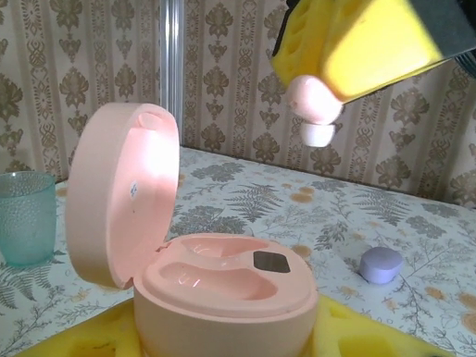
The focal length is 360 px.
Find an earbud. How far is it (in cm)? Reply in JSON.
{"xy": [314, 103], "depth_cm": 12.4}
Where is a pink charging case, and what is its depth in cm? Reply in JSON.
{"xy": [224, 312], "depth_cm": 6.0}
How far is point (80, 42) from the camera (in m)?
0.647
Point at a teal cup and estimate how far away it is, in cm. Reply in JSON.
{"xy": [18, 216], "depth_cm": 38.3}
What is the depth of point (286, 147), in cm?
83.4
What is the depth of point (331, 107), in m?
0.126
